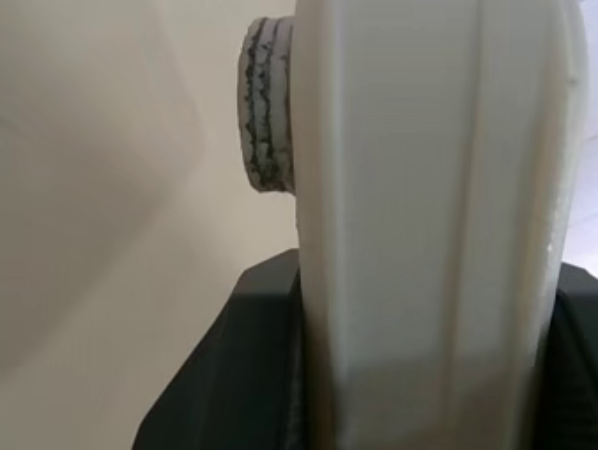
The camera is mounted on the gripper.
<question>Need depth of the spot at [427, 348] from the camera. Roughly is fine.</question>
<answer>7 cm</answer>
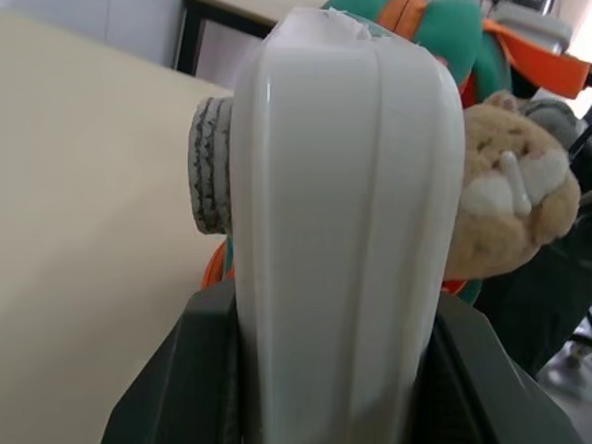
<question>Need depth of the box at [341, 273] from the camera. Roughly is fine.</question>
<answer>7 cm</answer>
